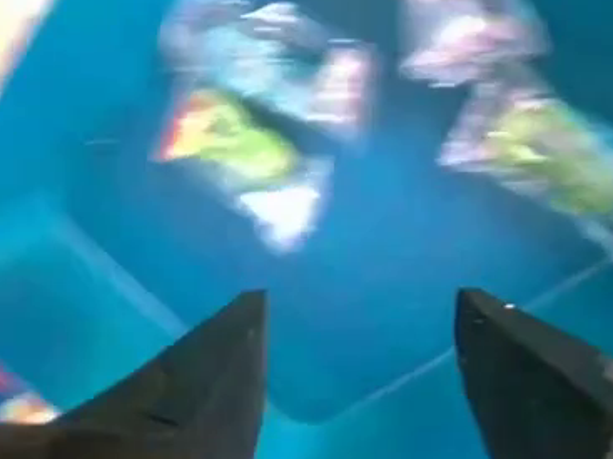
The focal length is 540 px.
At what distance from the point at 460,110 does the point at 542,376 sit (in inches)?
4.96

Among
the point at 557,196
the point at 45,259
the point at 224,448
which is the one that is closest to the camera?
the point at 224,448

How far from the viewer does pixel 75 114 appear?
7.78 inches

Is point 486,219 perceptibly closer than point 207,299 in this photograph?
Yes

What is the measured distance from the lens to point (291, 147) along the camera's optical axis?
0.202 meters

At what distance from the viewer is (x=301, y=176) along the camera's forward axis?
20.6 centimetres

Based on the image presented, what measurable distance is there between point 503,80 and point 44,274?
7.65 inches

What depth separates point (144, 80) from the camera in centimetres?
20.6

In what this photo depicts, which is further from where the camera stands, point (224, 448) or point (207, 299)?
point (207, 299)

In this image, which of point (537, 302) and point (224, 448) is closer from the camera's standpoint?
point (224, 448)

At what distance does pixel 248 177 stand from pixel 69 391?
106mm

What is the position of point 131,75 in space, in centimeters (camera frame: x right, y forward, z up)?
(-6.5, 20.2, 5.7)

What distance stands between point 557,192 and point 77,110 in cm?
17.1

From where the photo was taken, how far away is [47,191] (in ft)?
0.773

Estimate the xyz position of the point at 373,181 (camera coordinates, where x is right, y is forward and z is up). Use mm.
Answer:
(25, 201, 18)

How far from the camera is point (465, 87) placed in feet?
0.580

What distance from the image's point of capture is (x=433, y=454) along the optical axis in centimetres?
19.6

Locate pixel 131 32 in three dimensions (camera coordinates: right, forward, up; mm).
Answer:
(-57, 175, 64)

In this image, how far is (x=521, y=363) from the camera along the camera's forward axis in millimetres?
78

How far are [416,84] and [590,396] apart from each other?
0.136 meters

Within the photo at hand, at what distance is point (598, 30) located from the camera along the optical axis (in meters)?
0.161

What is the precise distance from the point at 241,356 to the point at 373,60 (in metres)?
0.129

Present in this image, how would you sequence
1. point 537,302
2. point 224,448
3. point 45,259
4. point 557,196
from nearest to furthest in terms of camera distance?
point 224,448 < point 557,196 < point 537,302 < point 45,259
